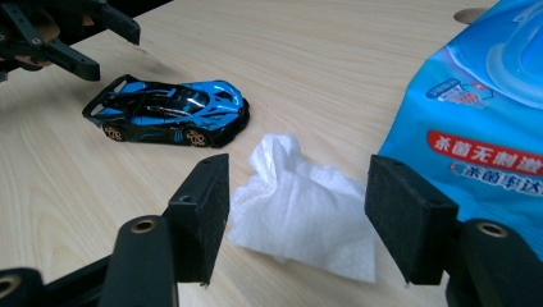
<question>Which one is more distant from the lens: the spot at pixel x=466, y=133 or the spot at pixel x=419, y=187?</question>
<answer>the spot at pixel x=466, y=133</answer>
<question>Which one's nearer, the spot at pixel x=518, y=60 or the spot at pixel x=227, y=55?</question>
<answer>the spot at pixel x=518, y=60</answer>
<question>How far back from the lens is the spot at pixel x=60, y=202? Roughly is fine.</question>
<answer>22 cm</answer>
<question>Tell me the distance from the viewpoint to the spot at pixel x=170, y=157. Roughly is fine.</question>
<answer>24 cm</answer>
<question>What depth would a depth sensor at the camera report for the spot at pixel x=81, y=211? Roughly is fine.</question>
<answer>21 cm</answer>
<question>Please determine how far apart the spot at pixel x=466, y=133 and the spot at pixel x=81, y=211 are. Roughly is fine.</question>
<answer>26 cm</answer>
